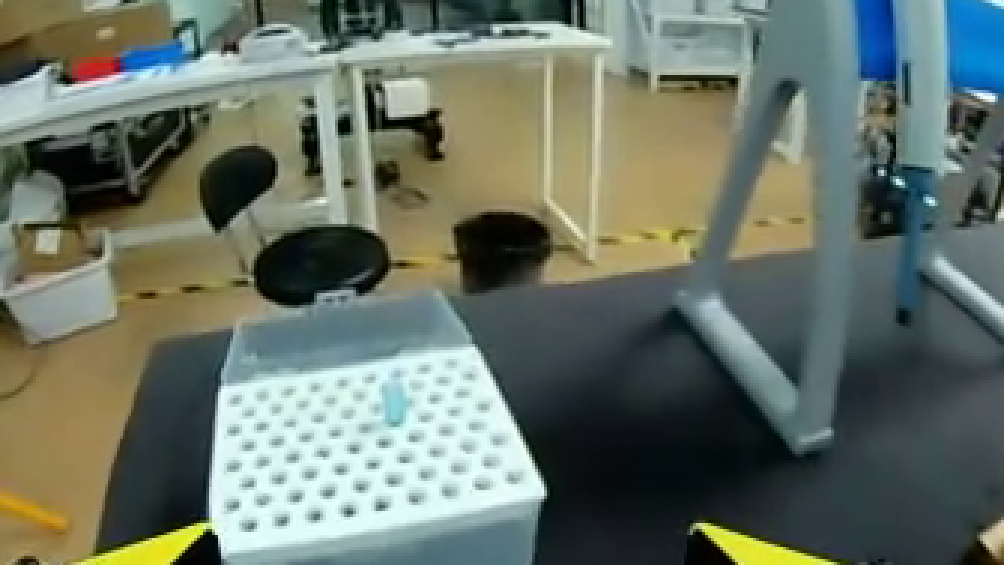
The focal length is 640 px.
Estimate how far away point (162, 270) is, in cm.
217.5
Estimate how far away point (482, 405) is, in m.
0.28
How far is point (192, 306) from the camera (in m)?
1.96
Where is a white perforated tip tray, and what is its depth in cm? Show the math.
Pixel: (315, 473)
Edge pixels: (210, 480), (516, 429)
Apparent size = sqrt((516 - 210)^2 + (480 - 429)^2) = 310 px
True size: about 12.9 cm
Distance = focal length * true size / apparent size = 640 * 12.9 / 310 = 26.6 cm
